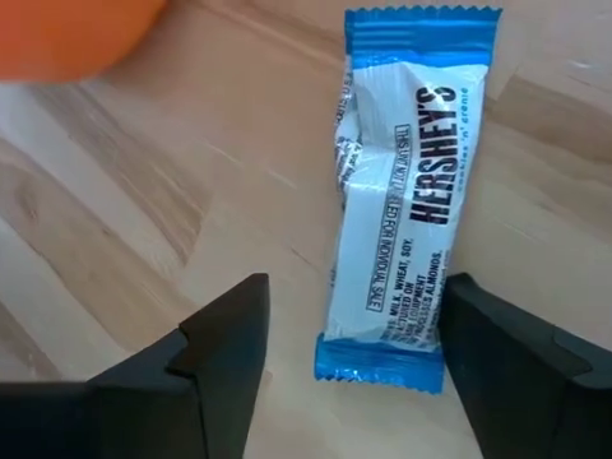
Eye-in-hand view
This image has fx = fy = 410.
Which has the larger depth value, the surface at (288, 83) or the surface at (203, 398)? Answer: The surface at (288, 83).
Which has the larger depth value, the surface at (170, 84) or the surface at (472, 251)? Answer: The surface at (170, 84).
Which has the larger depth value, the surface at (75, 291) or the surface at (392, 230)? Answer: The surface at (75, 291).
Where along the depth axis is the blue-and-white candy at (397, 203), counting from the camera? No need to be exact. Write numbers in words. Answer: Eighty-five millimetres.
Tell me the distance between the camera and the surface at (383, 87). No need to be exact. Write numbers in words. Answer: Eighty-five millimetres.
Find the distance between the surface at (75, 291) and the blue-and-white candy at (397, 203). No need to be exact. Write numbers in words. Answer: One hundred forty-seven millimetres.
